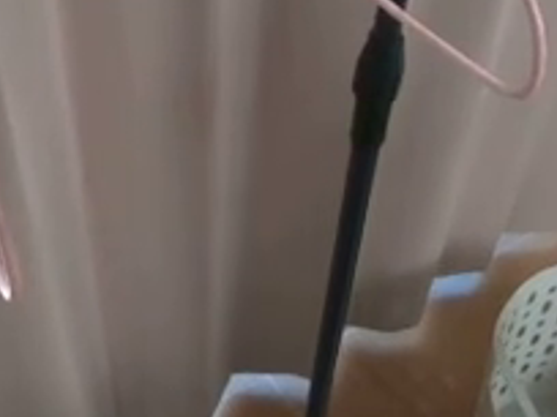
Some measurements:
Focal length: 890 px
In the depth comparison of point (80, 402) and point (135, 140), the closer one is point (135, 140).
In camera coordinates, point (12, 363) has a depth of 0.972 metres.
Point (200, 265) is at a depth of 1.039 metres.
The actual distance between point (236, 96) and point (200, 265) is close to 0.224 metres.
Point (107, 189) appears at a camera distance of 0.926 metres.
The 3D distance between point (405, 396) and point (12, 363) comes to 0.684 metres.
